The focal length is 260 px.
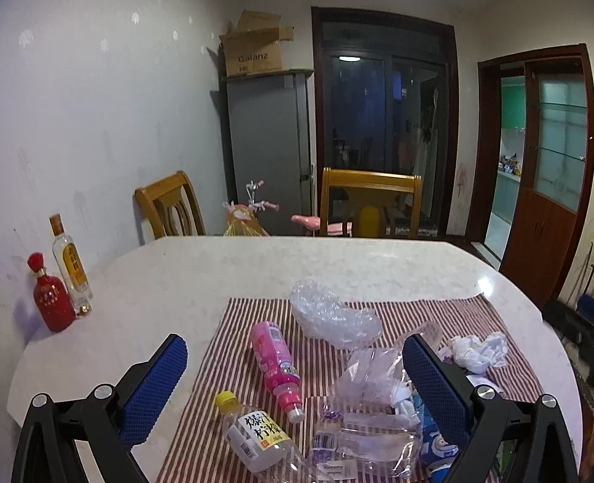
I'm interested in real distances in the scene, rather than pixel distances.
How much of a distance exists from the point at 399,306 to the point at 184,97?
1.47 meters

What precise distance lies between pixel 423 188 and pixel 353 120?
3.829 feet

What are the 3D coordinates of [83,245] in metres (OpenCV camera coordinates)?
(-0.688, -0.002, 0.652)

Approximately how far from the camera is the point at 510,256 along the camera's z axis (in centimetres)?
179.8

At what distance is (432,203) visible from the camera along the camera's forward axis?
2819 mm

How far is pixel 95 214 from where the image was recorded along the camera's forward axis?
706 millimetres

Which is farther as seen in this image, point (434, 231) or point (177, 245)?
point (434, 231)

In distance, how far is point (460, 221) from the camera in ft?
8.73

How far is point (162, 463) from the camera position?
8.67 inches

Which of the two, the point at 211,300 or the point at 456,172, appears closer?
the point at 211,300

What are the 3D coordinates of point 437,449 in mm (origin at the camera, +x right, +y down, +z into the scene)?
(163, 234, 200)

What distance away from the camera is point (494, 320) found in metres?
0.45

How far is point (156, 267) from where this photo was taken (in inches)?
28.01

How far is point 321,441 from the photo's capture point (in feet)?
0.82

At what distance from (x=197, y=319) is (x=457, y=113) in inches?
116.19

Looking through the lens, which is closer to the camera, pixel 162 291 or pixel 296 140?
pixel 162 291

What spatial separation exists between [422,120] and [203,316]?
9.598ft

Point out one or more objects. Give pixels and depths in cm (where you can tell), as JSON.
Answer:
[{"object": "red bottle", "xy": [52, 299]}, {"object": "yellow cap", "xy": [225, 399], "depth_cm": 28.9}, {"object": "table", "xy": [193, 267], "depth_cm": 70.5}, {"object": "red-and-white striped cloth", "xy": [424, 314], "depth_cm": 49.6}, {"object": "tall clear bottle", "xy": [71, 267]}, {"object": "pink bottle", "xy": [275, 363], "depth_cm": 34.7}]
